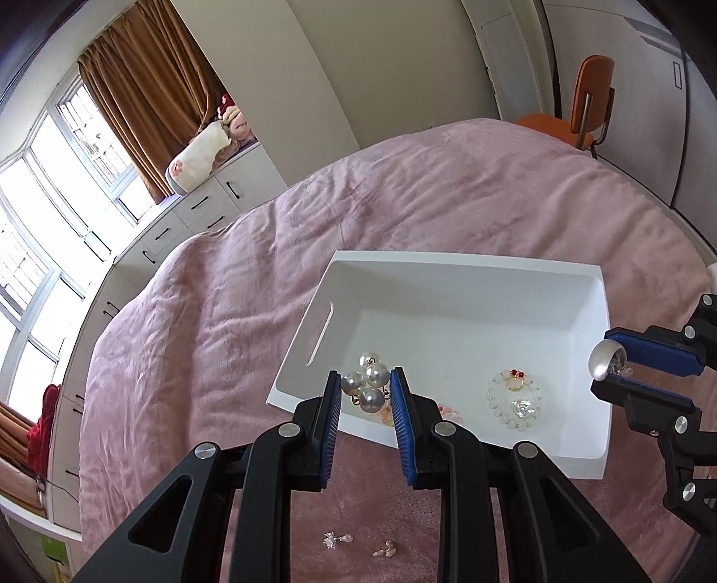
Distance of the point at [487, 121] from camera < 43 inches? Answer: Yes.
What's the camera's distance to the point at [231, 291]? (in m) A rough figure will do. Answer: 0.49 metres.
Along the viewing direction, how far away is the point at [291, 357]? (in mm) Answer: 264 millimetres.
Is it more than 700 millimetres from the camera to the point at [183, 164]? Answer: Yes.
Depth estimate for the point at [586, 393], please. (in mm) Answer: 204 millimetres.
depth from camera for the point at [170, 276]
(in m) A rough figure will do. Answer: 0.57 metres.
